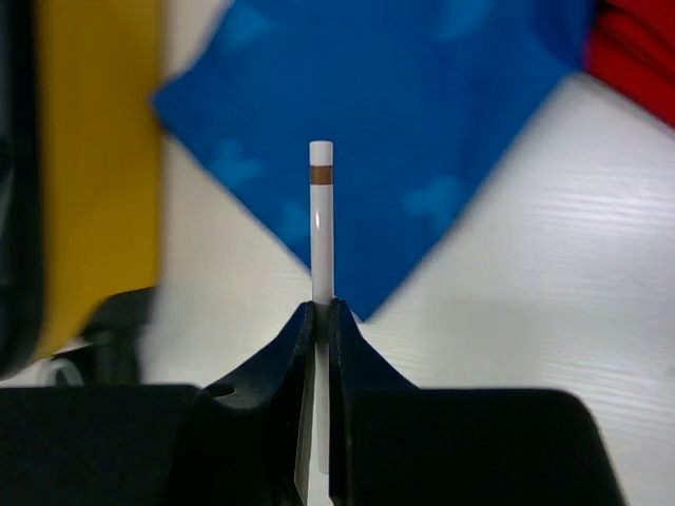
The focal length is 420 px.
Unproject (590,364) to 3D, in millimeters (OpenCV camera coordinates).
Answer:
(135, 59, 223)

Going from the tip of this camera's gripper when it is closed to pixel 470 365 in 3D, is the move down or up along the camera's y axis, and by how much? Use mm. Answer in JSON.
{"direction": "down", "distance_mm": 46}

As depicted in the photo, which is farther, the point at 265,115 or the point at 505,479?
the point at 265,115

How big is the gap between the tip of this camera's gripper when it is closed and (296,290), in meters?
0.137

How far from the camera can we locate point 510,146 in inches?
8.53

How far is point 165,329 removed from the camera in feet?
1.079

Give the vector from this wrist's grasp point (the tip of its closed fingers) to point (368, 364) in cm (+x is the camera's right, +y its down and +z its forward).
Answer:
(1.1, 0.4, -6.0)

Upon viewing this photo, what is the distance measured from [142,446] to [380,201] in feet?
0.753

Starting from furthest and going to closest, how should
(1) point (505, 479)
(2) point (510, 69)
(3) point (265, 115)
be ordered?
(3) point (265, 115), (2) point (510, 69), (1) point (505, 479)

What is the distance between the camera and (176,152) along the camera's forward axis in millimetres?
311

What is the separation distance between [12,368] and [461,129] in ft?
0.917

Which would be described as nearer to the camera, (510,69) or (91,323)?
(510,69)

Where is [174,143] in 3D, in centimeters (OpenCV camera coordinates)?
(-12.4, -8.4, 31.1)

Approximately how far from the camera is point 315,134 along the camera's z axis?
0.265 metres

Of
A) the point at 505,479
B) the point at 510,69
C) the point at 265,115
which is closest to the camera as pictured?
the point at 505,479

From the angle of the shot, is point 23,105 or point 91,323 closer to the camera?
point 23,105

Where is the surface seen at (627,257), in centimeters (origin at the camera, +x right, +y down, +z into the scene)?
(14.9, 0.1, 21.3)

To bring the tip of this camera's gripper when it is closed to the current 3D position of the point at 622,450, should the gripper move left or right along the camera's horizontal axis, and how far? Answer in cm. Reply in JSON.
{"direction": "right", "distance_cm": 2.6}

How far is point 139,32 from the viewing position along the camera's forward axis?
0.283 metres

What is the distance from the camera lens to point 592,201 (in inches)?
8.54

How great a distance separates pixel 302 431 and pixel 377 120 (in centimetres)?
19.7

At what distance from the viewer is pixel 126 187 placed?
0.927ft

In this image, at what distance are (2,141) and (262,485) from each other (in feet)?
0.752

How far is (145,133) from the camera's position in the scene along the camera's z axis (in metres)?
0.294

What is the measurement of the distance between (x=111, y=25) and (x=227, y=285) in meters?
0.183

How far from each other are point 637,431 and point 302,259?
21.1 centimetres

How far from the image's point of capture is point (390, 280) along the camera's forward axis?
0.834 ft
